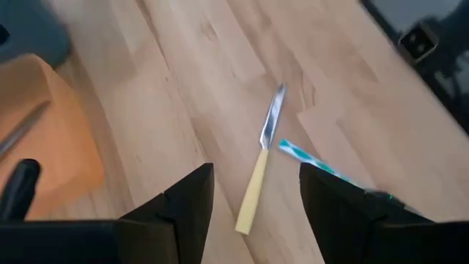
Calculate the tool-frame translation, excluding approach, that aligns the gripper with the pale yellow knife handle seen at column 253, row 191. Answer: right 1.1 centimetres, down 12.0 centimetres
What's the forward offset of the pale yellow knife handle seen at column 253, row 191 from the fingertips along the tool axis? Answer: approx. 16.9 centimetres
